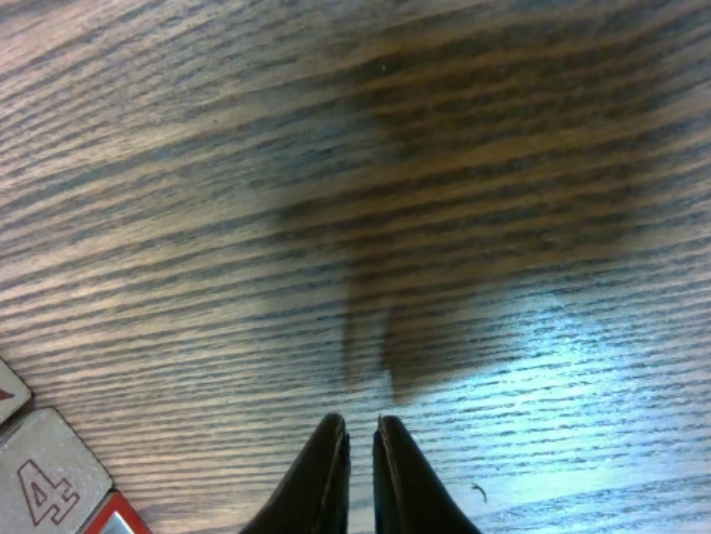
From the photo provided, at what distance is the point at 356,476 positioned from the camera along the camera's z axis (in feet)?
0.386

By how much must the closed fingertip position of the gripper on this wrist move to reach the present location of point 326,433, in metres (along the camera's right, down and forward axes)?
(-0.005, -0.006, -0.013)

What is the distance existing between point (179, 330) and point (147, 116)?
0.047 meters

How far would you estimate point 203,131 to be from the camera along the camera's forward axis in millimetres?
87

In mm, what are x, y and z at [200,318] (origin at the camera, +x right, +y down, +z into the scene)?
(-34, 11, 106)

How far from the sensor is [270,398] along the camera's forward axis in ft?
0.368

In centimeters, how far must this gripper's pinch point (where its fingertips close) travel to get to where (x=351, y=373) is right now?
1.5

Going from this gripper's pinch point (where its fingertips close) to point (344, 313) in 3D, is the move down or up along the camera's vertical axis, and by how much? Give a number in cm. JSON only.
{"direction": "up", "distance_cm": 2.5}

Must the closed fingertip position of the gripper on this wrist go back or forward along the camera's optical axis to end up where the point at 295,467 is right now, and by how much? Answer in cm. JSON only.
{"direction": "back", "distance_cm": 2.4}

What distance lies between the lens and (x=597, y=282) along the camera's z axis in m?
0.084

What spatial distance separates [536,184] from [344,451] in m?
0.057

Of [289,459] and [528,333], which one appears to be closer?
[528,333]

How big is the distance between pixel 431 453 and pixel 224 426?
0.051 meters

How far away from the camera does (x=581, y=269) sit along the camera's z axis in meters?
0.084

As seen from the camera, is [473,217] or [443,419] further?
[443,419]

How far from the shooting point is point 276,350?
10.5 cm

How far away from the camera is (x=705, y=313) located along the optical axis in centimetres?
8.2

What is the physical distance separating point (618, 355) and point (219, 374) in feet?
0.277

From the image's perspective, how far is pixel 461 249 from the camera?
0.087m

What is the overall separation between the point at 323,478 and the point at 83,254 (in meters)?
0.074

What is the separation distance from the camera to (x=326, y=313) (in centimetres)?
9.9

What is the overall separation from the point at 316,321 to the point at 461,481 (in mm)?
52

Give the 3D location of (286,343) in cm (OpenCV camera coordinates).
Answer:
(-1.5, 1.6, 10.4)

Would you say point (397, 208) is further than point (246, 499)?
No

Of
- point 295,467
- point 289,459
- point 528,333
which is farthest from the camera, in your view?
point 289,459

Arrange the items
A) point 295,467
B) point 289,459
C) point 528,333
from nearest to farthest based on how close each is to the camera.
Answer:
point 295,467
point 528,333
point 289,459

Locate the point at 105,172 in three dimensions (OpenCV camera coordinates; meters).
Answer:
(-0.050, -0.019, 0.095)
